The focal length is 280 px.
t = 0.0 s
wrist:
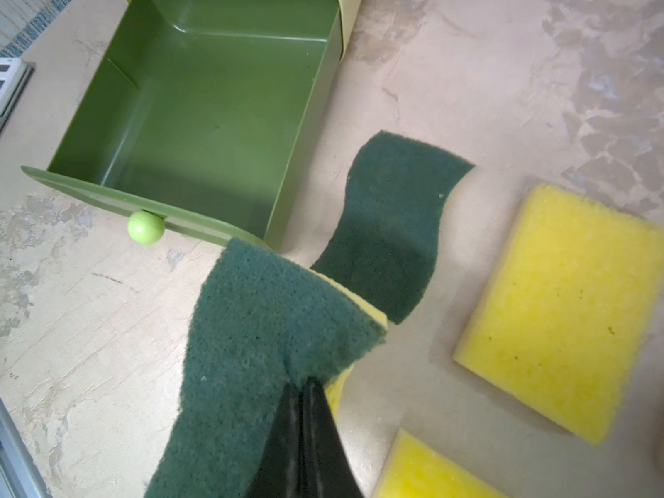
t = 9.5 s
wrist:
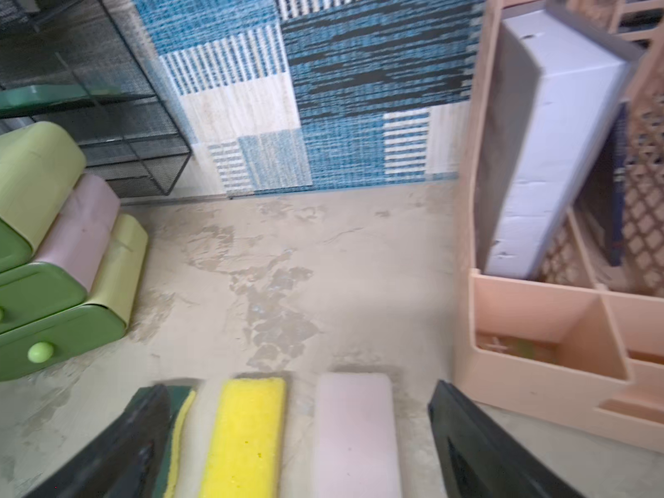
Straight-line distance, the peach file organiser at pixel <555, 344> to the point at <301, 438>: 10 in.
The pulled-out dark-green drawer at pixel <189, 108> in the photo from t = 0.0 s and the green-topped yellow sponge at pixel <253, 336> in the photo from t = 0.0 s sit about 10 in from each other.
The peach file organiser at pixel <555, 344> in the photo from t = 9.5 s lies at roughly 11 in from the camera.
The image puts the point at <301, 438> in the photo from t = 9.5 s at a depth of 11 in.
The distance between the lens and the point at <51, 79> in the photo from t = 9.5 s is 18 in.
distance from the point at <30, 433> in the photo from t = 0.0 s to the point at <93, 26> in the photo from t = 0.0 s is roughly 17 in
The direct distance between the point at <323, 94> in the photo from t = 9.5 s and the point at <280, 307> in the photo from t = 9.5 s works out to 13 in.
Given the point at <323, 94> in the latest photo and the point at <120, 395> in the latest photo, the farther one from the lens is the point at <323, 94> in the latest photo.
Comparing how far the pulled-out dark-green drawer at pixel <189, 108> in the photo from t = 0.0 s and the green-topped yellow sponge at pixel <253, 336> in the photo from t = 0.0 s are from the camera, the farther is the pulled-out dark-green drawer.
